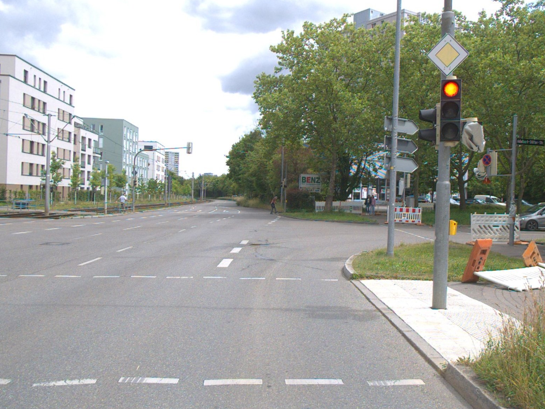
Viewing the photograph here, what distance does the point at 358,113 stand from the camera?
39440 mm

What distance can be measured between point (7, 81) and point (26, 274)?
6751 centimetres

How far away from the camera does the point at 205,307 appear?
26.8 ft

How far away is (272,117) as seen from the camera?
139ft

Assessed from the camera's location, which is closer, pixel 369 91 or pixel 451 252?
pixel 451 252

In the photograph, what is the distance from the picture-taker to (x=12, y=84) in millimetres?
71154

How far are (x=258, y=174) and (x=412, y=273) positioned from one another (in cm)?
5871

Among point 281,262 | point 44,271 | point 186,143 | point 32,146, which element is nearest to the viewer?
point 44,271

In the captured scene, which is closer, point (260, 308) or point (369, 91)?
point (260, 308)

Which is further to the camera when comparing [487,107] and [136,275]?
[487,107]

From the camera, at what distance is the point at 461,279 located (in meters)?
10.9

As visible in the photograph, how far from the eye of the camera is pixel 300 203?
5530cm

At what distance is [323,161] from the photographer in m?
49.7

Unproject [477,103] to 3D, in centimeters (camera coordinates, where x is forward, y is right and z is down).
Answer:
(3311, 1203, -566)

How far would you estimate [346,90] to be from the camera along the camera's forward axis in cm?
4508

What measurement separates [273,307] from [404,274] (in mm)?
3870

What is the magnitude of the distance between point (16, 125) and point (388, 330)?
246ft

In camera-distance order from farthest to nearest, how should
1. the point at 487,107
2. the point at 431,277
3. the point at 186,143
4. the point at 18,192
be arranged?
the point at 18,192
the point at 186,143
the point at 487,107
the point at 431,277

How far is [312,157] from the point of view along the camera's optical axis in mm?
49413

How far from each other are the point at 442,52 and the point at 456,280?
15.5ft

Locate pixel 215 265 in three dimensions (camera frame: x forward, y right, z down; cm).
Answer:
(1273, -127, 130)

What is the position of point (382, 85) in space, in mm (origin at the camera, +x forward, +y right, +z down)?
(43706, 8532, -8770)

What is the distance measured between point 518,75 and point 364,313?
2800cm
